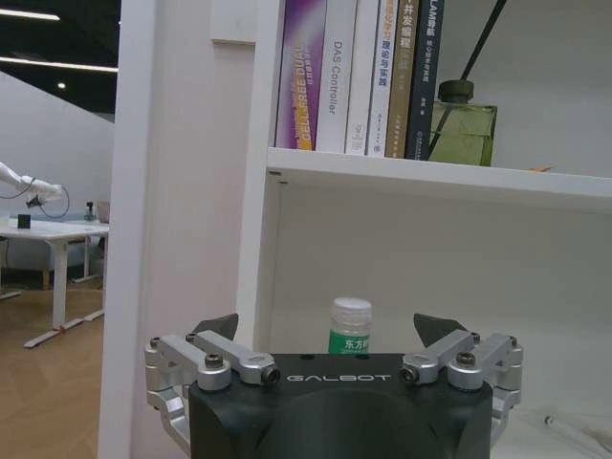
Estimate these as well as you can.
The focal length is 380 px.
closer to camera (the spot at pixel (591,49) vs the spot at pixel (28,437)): the spot at pixel (591,49)
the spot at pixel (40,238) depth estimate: 8.2 feet
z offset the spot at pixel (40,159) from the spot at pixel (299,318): 11.1 feet
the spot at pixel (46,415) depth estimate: 5.7 feet
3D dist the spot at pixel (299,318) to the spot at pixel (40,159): 14.8 feet
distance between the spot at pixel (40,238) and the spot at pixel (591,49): 9.6 feet
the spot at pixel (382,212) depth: 1.9 feet
